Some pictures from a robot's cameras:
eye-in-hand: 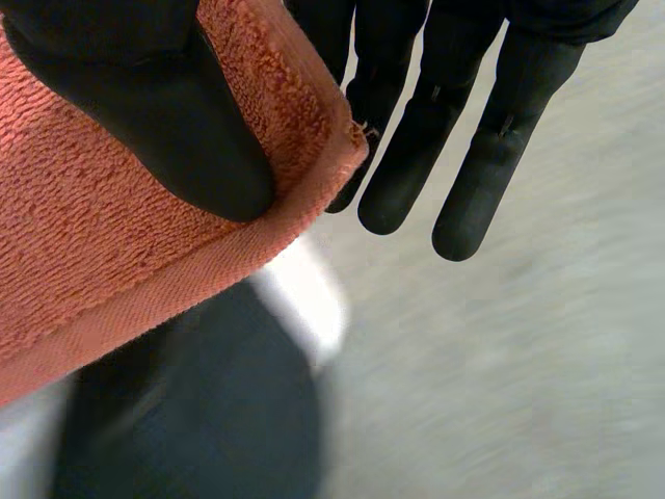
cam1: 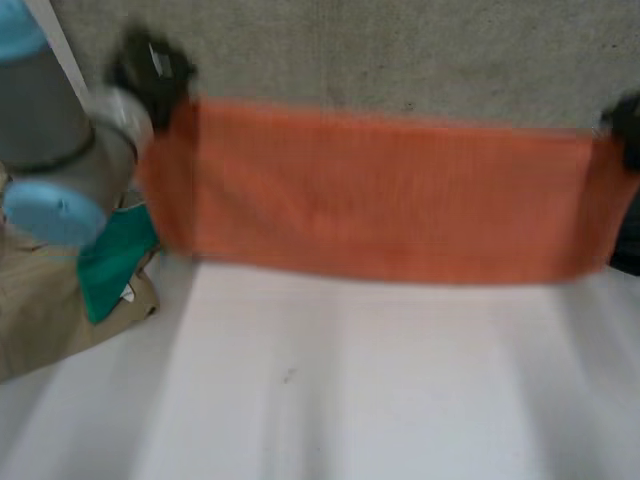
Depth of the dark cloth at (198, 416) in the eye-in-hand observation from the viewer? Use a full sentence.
The distance between the lens and the dark cloth at (198, 416) in the eye-in-hand observation is 249 millimetres.
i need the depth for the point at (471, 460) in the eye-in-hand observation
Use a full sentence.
In camera coordinates, the point at (471, 460) in the eye-in-hand observation has a depth of 714 millimetres.
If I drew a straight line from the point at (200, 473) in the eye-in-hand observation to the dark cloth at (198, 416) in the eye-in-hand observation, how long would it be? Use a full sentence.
The point at (200, 473) in the eye-in-hand observation and the dark cloth at (198, 416) in the eye-in-hand observation are 31 millimetres apart.
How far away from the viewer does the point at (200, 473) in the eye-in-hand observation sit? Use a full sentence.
The camera sees the point at (200, 473) in the eye-in-hand observation at a depth of 233 millimetres.
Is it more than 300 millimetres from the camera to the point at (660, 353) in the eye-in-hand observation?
yes
